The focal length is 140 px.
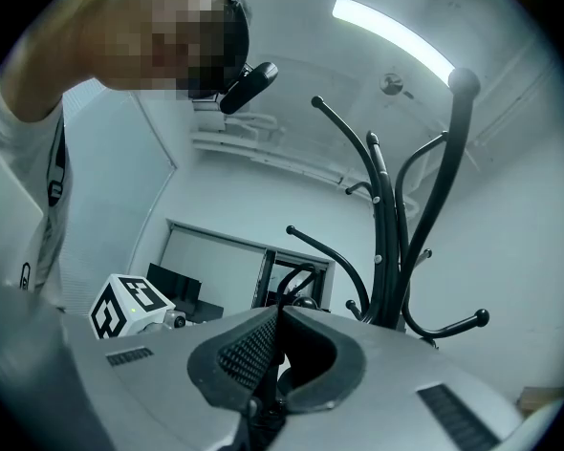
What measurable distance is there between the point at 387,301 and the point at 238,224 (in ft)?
5.88

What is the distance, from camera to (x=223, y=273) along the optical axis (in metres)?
1.61

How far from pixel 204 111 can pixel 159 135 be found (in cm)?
73.4

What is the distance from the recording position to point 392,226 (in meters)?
0.18

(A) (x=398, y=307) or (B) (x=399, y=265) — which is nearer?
(A) (x=398, y=307)

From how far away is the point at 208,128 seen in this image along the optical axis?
1.71 meters

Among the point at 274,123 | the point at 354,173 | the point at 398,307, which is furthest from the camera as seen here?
the point at 354,173

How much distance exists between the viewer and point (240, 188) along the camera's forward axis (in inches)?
79.38

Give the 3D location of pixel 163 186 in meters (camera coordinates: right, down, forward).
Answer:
(-1.440, -0.489, 1.446)

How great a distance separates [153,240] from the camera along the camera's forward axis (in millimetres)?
1412

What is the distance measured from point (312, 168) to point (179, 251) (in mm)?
2072

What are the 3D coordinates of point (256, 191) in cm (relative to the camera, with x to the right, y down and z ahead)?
(-36.4, -49.1, 203.5)

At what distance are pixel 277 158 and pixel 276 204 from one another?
24.51 inches

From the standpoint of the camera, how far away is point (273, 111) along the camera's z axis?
185.0 centimetres

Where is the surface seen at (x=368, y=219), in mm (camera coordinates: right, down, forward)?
(1438, -112, 2196)

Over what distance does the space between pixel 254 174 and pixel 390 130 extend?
2182 millimetres

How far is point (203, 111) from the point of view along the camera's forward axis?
1487mm

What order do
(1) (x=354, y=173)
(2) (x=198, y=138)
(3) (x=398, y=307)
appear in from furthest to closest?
(1) (x=354, y=173)
(2) (x=198, y=138)
(3) (x=398, y=307)

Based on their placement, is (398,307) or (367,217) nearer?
(398,307)

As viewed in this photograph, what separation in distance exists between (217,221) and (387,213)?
1860mm

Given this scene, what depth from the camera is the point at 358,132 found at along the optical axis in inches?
71.89

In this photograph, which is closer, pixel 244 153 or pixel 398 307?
pixel 398 307

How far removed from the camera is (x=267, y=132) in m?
1.83
